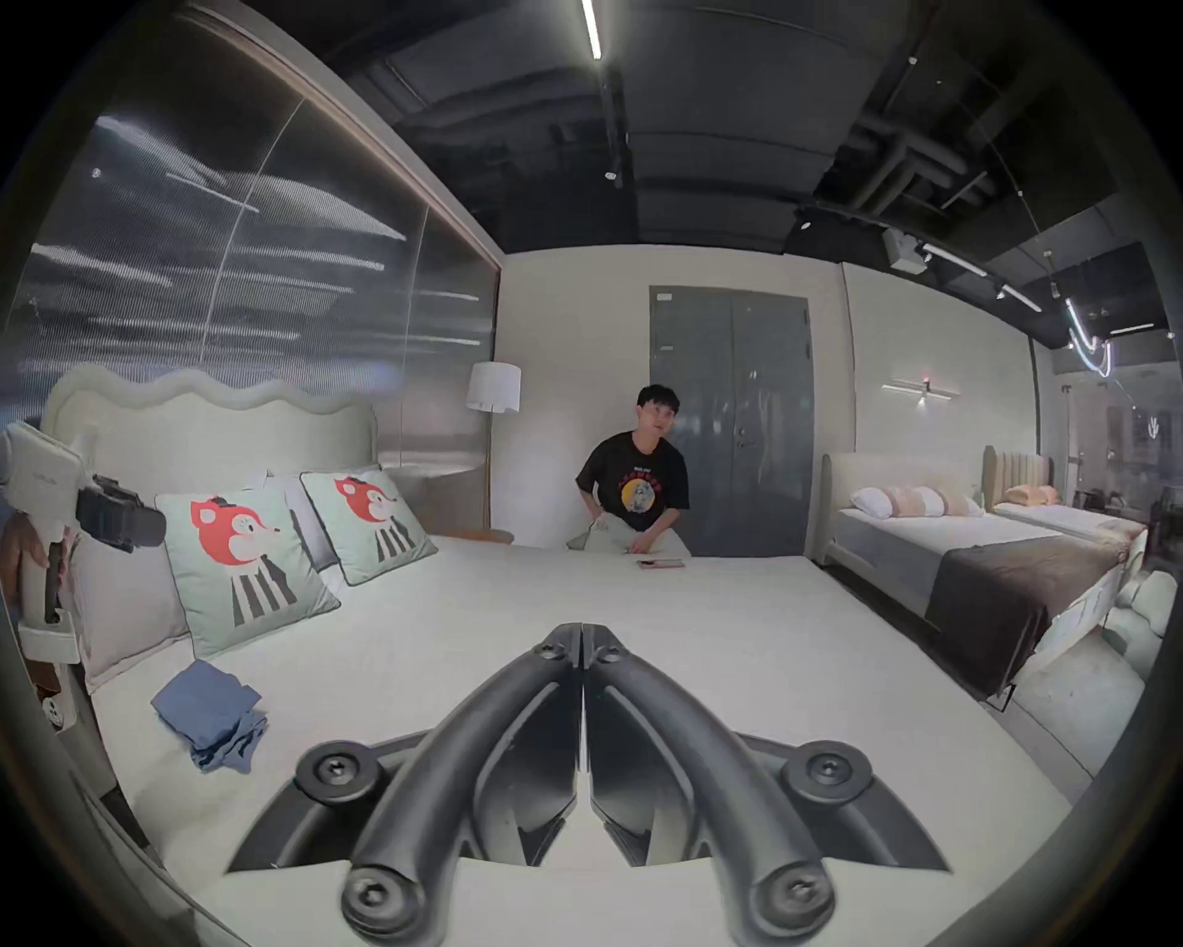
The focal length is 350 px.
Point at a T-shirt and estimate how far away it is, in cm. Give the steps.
Location: (638, 484)
Edge pixels: (599, 444), (674, 508)
Size in the image = sqrt((674 - 599)^2 + (508 - 444)^2) = 99 px
Real size: about 48.6 cm
Distance = focal length * real size / size in the image = 350 * 48.6 / 99 = 171.8 cm
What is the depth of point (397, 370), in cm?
174.9
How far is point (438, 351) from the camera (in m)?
2.164
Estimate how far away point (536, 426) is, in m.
2.906
